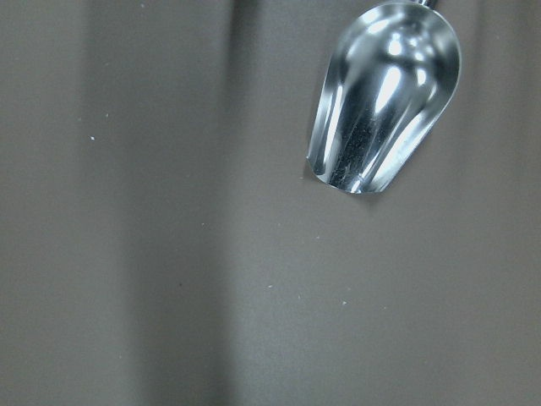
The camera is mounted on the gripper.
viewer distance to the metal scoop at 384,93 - 0.305 metres
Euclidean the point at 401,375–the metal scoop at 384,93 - 0.249 metres
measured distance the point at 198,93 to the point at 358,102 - 0.135 metres
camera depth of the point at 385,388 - 0.356 metres
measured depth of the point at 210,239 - 0.344 metres
